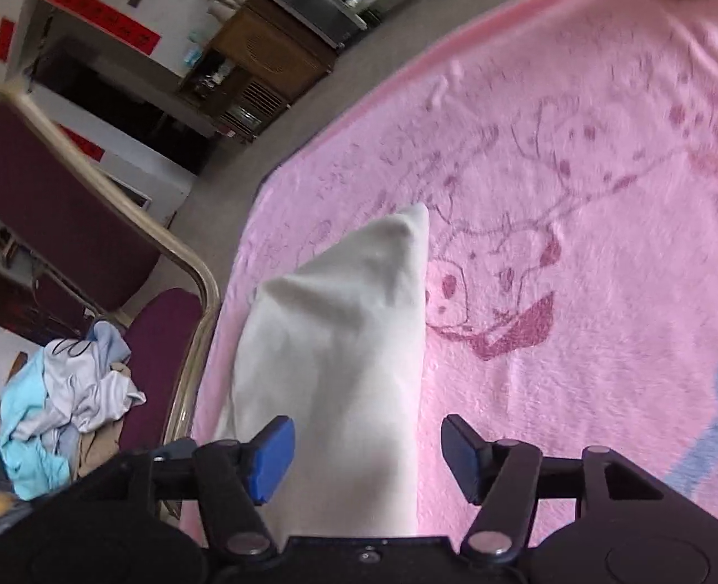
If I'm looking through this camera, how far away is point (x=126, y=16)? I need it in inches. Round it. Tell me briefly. In this image, the depth of point (x=126, y=16) is roughly 76in.
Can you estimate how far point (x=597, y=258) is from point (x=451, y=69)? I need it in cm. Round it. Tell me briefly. Point (x=451, y=69) and point (x=597, y=258) are 24cm apart.
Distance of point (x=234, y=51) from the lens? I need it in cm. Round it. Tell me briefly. The camera is separated from point (x=234, y=51) by 189cm.
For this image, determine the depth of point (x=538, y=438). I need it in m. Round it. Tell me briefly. Point (x=538, y=438) appears at a camera distance of 0.14m.
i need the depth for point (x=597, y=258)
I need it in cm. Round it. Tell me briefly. In this image, the depth of point (x=597, y=258) is roughly 15cm.
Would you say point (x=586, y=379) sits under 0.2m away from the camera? Yes.
